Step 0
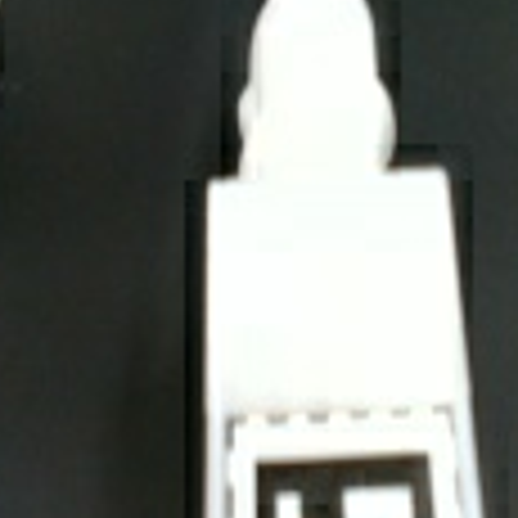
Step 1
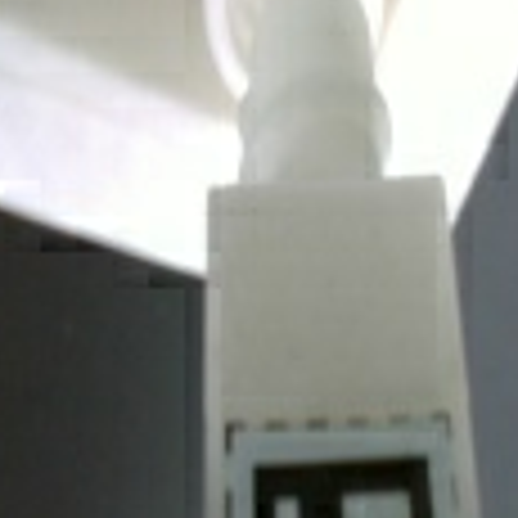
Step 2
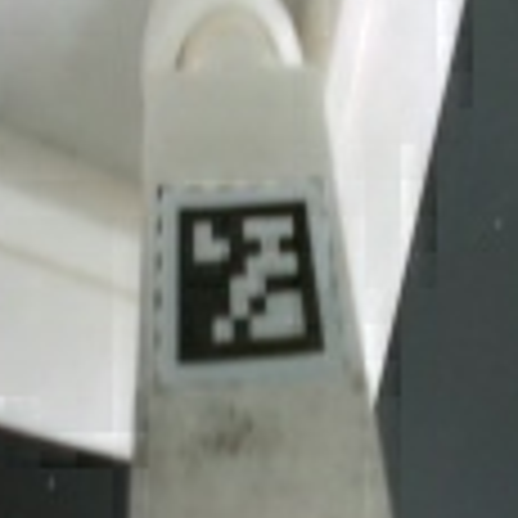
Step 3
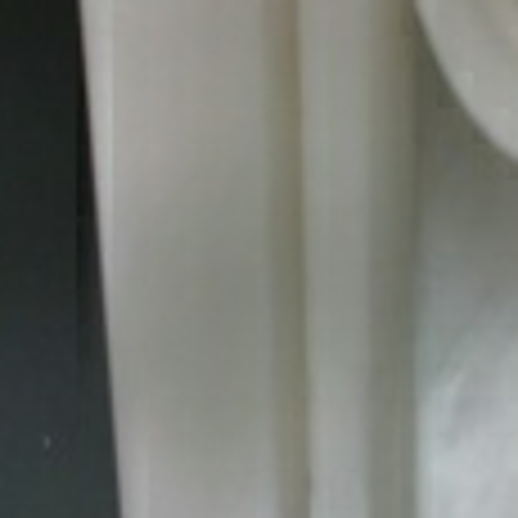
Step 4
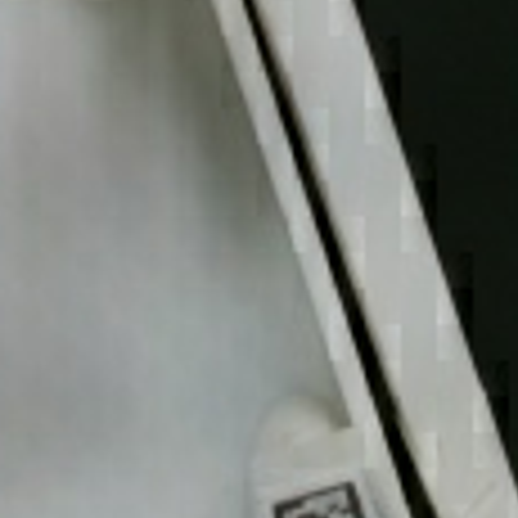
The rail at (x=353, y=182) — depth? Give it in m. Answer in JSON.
{"result_m": 0.186}
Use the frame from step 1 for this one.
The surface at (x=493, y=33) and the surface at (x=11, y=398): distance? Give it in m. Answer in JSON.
{"result_m": 0.161}
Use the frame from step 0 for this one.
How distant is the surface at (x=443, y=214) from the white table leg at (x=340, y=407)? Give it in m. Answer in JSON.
{"result_m": 0.021}
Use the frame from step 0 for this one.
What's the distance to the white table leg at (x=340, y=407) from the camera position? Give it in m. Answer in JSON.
{"result_m": 0.082}
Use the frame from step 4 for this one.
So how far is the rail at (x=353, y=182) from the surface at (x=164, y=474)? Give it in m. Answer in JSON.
{"result_m": 0.077}
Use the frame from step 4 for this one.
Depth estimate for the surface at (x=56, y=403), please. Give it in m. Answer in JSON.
{"result_m": 0.212}
